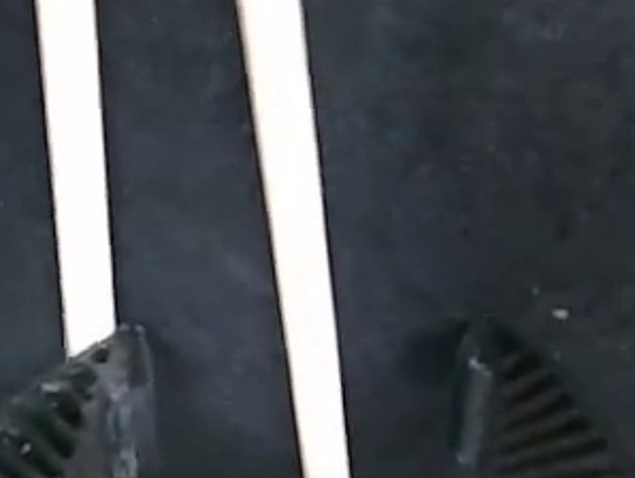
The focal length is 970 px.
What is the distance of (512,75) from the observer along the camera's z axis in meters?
0.106

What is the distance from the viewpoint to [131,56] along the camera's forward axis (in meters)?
0.103

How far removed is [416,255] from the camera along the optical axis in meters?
0.117

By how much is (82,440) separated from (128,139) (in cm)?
3.3

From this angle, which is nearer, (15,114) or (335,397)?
(15,114)

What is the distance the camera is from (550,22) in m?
0.104

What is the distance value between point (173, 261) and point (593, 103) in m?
0.050

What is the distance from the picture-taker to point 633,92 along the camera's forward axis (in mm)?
109

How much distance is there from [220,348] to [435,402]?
0.029 meters

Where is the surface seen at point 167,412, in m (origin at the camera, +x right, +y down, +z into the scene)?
(-0.020, 0.023, 0.126)

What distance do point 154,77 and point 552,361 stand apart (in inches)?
2.45

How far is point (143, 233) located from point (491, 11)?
46 millimetres

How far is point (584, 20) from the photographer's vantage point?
10.4 centimetres

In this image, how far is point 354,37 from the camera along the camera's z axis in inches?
4.05

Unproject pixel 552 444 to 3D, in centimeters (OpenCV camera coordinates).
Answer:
(2.4, 2.2, 10.5)

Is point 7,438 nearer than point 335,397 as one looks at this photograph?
Yes

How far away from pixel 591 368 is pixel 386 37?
0.053 meters

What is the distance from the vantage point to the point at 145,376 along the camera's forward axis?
12.0 centimetres

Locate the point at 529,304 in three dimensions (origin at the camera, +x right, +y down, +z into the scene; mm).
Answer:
(26, 8, 122)

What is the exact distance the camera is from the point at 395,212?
0.373 feet
